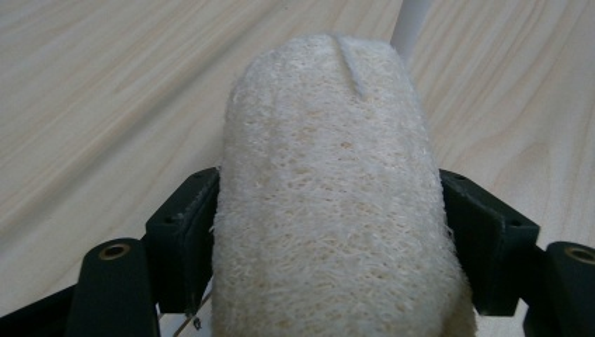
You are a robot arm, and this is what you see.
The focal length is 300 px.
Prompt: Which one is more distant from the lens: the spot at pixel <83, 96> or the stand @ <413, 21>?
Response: It would be the spot at pixel <83, 96>.

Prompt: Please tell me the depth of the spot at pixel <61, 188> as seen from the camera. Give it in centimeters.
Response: About 13.5cm.

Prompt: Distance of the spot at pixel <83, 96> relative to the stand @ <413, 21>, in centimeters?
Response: My estimate is 16.0cm.

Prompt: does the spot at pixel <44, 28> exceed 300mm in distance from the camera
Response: no

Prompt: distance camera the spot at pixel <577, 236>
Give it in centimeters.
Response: It's 12.1cm away.

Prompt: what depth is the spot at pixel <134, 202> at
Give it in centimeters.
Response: 13.1cm, roughly.

